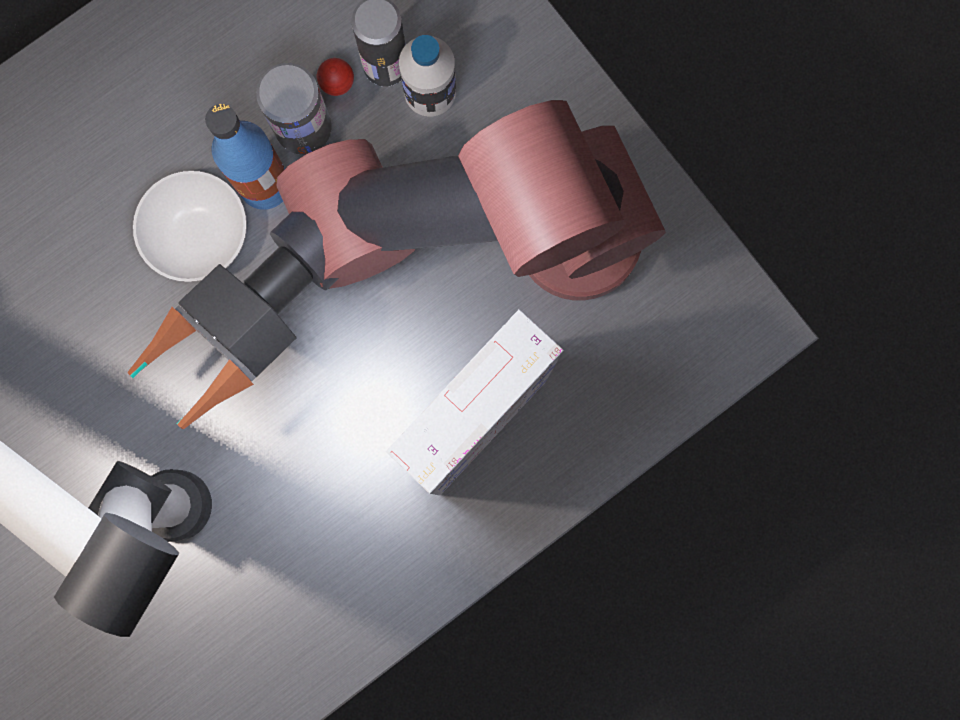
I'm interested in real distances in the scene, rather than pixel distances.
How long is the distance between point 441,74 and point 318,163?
196 mm

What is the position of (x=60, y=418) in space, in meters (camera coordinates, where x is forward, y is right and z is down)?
(1.315, -0.473, 0.066)

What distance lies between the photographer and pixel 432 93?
128.4 cm

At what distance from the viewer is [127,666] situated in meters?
1.282

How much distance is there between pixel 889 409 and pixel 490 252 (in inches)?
37.65

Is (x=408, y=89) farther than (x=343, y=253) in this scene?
Yes

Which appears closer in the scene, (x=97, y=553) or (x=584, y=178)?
(x=97, y=553)

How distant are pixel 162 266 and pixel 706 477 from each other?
40.59 inches

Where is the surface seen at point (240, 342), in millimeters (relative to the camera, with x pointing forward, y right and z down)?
(1125, -231, -17)

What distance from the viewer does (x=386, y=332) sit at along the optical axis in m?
1.328

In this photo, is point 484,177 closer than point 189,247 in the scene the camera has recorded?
Yes

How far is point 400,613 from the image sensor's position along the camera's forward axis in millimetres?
1289

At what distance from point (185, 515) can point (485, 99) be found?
58.2 cm

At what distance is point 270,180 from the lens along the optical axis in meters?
1.260

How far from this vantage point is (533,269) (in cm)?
103.3

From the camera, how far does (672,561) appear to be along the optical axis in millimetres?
1945

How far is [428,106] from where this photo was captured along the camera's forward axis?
4.345ft
